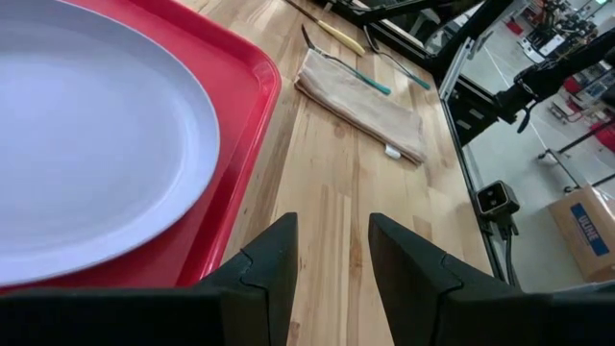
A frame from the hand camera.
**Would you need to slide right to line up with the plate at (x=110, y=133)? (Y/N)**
N.

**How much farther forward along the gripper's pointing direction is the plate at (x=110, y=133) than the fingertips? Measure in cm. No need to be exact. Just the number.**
16

